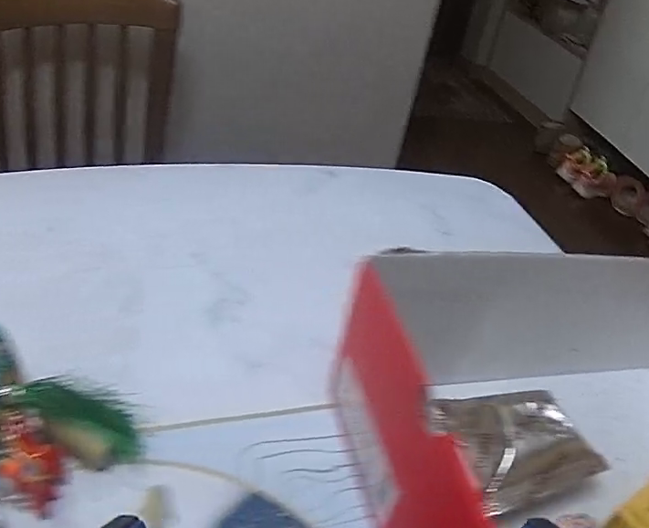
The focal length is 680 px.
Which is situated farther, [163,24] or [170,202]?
[163,24]

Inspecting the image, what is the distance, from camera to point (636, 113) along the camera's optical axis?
2.256 meters

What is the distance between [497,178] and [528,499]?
6.917 ft

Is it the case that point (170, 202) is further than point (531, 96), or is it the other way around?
point (531, 96)

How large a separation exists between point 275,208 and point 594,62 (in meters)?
2.264

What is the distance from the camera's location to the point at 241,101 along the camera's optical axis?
4.338 feet

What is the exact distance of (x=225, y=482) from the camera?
14.24 inches

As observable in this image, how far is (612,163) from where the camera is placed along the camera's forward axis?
244.8 centimetres

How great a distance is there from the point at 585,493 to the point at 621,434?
2.81 inches

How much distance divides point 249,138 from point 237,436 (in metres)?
1.057

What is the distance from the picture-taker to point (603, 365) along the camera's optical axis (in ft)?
1.590

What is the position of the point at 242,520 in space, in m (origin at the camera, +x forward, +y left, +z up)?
(0.343, 0.045, -0.135)

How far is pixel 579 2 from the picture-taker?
2532mm

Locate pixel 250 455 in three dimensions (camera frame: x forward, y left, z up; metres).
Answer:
(0.380, 0.043, -0.109)

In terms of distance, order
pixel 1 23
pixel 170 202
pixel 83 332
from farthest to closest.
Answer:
pixel 1 23 > pixel 170 202 > pixel 83 332

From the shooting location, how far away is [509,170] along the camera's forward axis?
244.3 cm

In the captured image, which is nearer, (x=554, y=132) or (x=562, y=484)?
(x=562, y=484)

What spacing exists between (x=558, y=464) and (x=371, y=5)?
110.2 centimetres

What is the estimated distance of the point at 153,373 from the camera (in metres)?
0.416

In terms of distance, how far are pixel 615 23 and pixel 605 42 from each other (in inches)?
3.61

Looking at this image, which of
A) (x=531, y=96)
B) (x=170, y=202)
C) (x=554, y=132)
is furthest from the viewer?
(x=531, y=96)

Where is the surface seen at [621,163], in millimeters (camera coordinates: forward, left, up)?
(2444, -1132, 415)

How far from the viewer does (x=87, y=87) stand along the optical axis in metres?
1.088
